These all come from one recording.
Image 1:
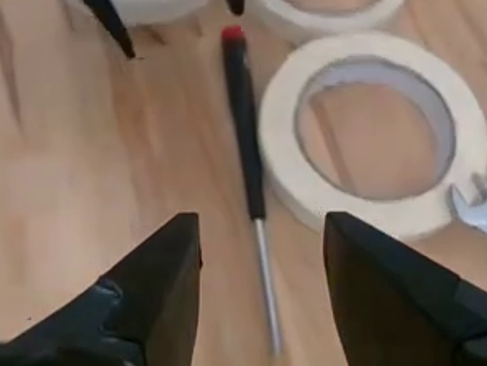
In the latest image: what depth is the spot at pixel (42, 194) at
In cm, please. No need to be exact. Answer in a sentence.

That's 26 centimeters.

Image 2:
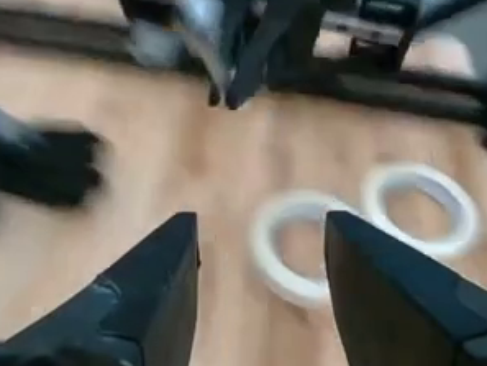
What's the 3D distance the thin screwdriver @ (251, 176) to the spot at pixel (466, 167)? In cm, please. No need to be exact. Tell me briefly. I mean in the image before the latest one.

Close to 10 centimeters.

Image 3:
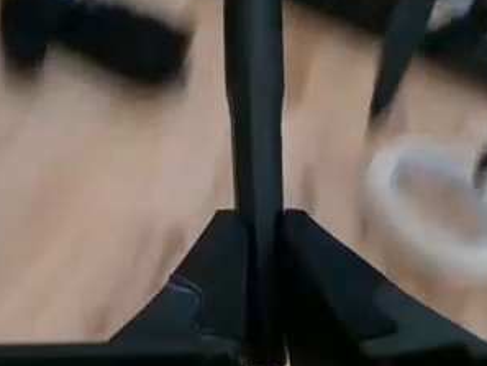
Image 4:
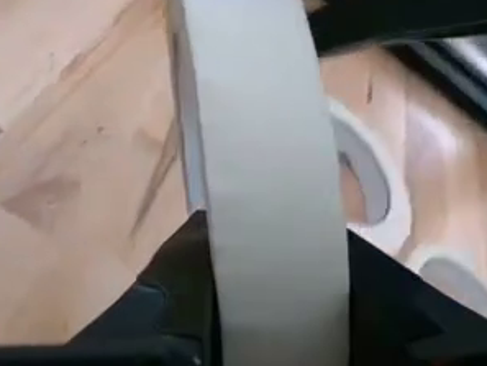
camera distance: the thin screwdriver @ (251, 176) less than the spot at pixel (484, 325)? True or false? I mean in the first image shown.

False

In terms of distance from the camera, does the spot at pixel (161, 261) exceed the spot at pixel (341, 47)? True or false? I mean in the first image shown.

False

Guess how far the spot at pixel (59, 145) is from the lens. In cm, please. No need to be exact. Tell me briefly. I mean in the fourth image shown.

23 centimeters or so.

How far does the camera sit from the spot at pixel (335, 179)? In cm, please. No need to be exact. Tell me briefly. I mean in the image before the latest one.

About 38 centimeters.

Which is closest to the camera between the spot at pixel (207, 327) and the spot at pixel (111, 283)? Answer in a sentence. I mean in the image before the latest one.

The spot at pixel (207, 327) is closer to the camera.

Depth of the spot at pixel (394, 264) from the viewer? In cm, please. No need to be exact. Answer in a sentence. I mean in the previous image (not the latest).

The camera is 34 centimeters from the spot at pixel (394, 264).

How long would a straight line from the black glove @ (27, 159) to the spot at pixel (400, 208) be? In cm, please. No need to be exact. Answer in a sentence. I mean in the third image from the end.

My estimate is 37 centimeters.

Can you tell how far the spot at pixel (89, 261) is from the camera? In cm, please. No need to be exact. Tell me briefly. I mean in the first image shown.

Looks like 25 centimeters.

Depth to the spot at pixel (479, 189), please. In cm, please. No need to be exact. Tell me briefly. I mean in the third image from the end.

Around 58 centimeters.

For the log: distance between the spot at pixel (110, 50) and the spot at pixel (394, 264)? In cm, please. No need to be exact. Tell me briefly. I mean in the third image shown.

Approximately 24 centimeters.

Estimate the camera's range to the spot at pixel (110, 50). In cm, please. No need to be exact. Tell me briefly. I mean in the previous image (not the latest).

Close to 37 centimeters.

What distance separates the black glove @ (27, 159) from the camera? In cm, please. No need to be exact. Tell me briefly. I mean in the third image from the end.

Depth: 48 centimeters.

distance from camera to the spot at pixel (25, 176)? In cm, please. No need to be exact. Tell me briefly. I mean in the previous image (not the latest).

Somewhere near 30 centimeters.

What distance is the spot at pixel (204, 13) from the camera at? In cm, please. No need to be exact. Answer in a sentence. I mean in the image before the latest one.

The depth is 49 centimeters.

